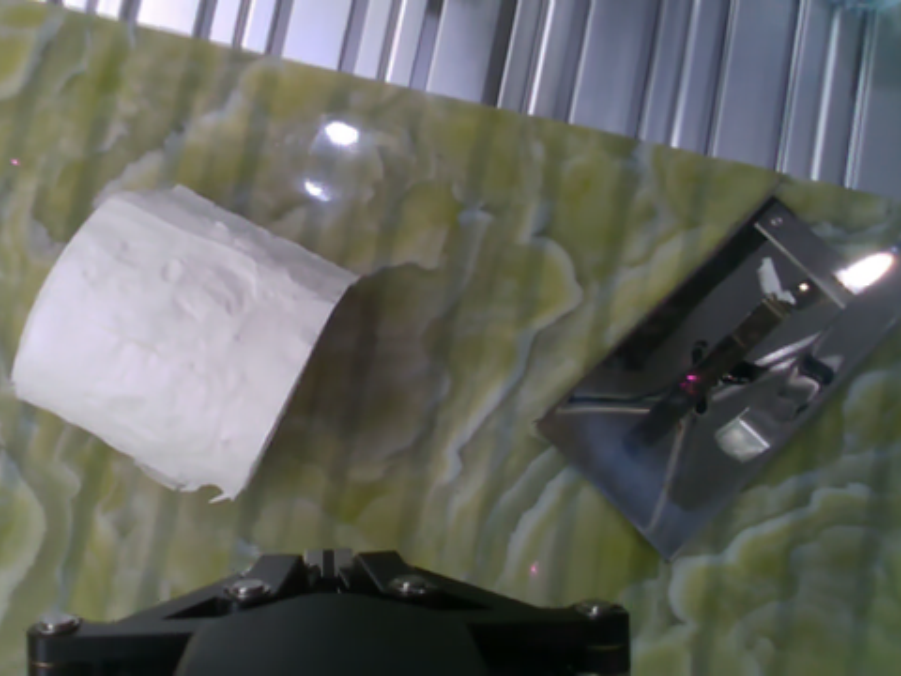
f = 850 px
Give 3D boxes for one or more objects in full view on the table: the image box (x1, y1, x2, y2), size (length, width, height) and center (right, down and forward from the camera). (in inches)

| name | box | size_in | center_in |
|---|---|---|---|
| white toilet paper roll | [11, 186, 357, 499] | [4.6, 4.2, 3.9] | [-4.7, 0.0, 14.8] |

